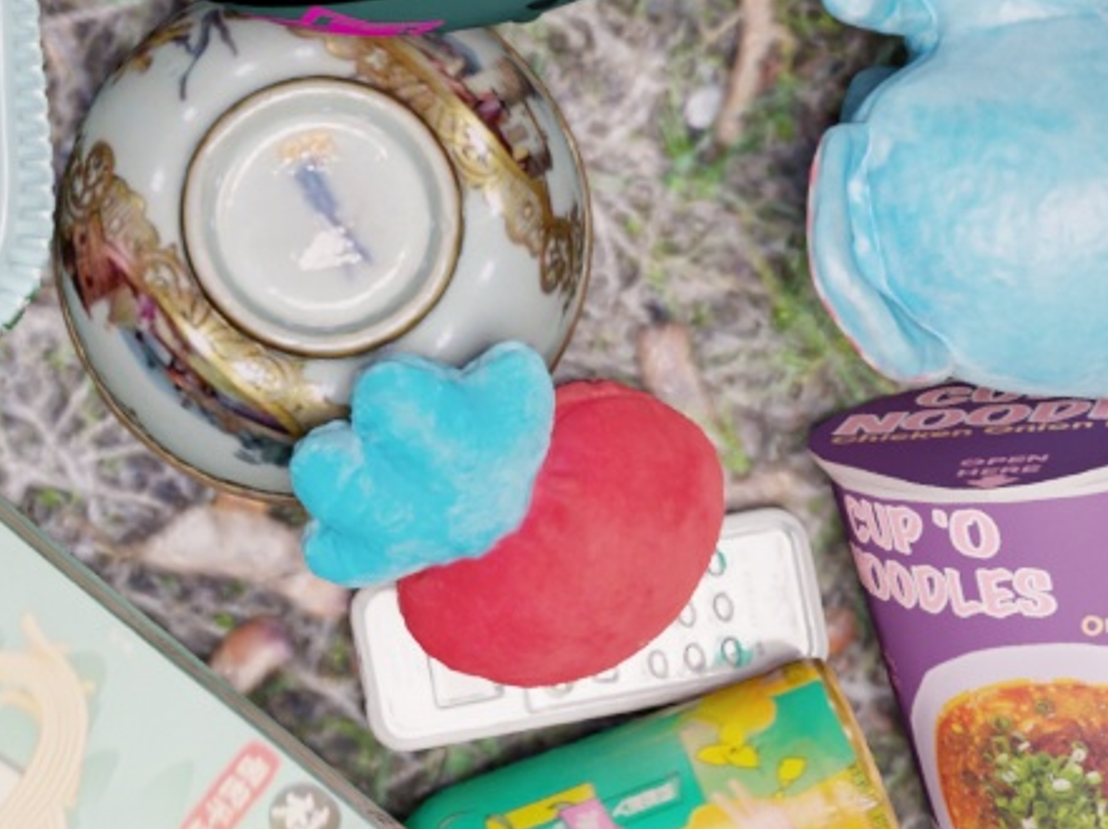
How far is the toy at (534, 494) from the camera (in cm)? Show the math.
Opposite edges: (291, 481), (723, 481)
Actual span ~ 11.4 cm
Span in the image = 723 - 291 = 432 px
Focal length ~ 2310 px
Depth = focal length * actual span / span in the image = 2310 * 11.4 / 432 = 61.0 cm
